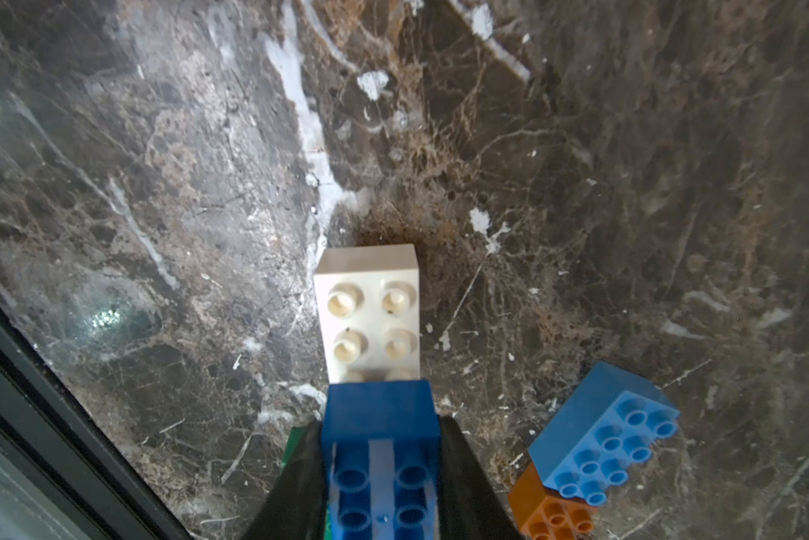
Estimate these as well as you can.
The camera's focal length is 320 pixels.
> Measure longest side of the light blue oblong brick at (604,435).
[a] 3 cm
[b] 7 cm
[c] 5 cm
[b] 7 cm
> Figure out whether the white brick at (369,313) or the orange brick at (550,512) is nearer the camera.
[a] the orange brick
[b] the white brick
[b] the white brick
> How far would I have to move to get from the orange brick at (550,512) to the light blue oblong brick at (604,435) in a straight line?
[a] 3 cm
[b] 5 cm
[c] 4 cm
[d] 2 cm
[b] 5 cm
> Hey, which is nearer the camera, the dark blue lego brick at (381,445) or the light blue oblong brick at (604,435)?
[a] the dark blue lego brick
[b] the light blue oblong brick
[a] the dark blue lego brick
